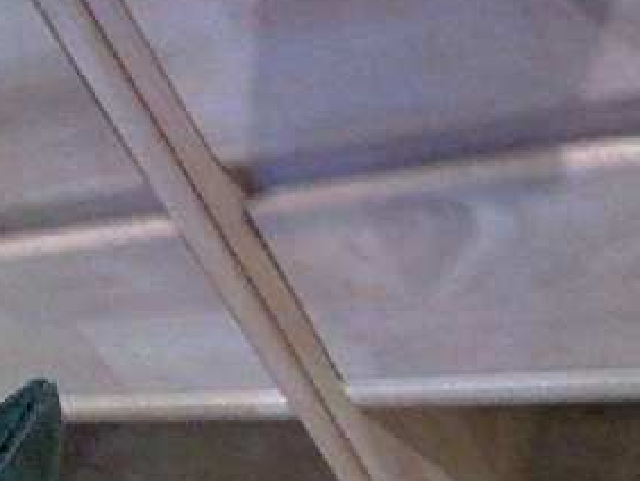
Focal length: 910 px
(1) Now find how far point [209, 332] is from point [223, 55].
(A) 40.4 centimetres
(B) 19.3 centimetres
Solution: B
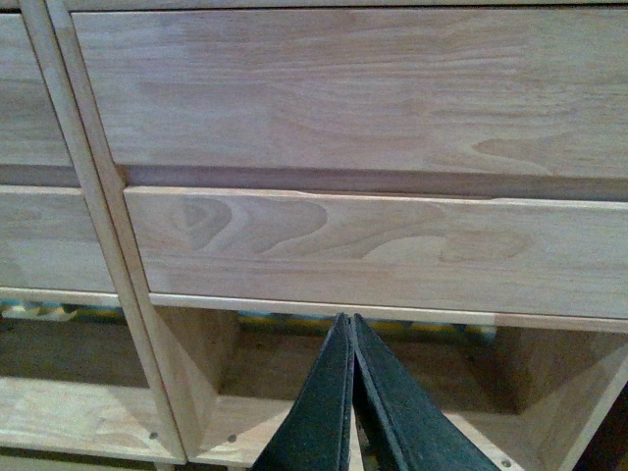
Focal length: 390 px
(2) Now find how far point [26, 153] is from point [497, 271].
(A) 155.0 centimetres
(B) 50.1 centimetres
(C) 88.2 centimetres
Solution: B
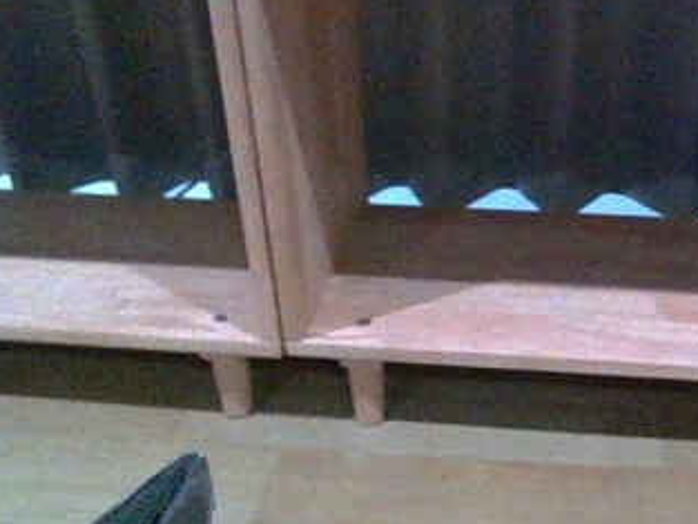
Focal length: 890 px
(3) Now find how far point [690, 208] is from point [674, 502].
(A) 17.8 centimetres
(B) 8.5 centimetres
(C) 37.4 centimetres
(D) 4.0 centimetres
Solution: C
